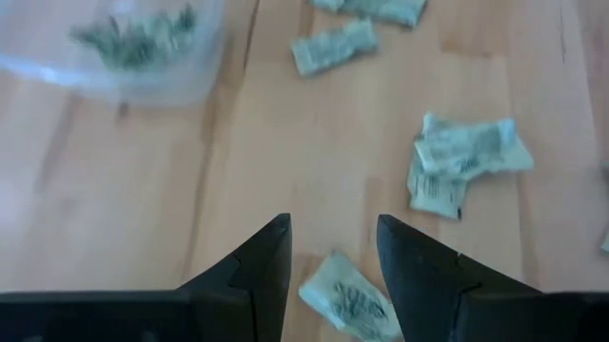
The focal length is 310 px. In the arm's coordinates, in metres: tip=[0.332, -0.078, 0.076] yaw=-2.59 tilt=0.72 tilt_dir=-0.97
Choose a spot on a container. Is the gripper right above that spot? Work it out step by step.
Container: at (43, 55)
Where the gripper would land: (331, 251)
Error right in the picture ≈ -0.215 m
Error up in the picture ≈ 0.147 m
Picture right, in the arm's axes = (cos(yaw), sin(yaw)) = (cos(-2.59), sin(-2.59)) = (-0.852, -0.524)
Picture up, in the arm's axes = (-sin(yaw), cos(yaw)) = (0.524, -0.852)
Move = error right × picture right + error up × picture up = -0.215 × (-0.852, -0.524) + 0.147 × (0.524, -0.852) = (0.260, -0.013) m
New position = tip + move = (0.332, -0.078) + (0.260, -0.013) = (0.592, -0.091) m
Length of the move = √(0.260² + (-0.013)²) = 0.260 m
Lined up (within 0.02 m)? 0.260 ≥ 0.02, so no
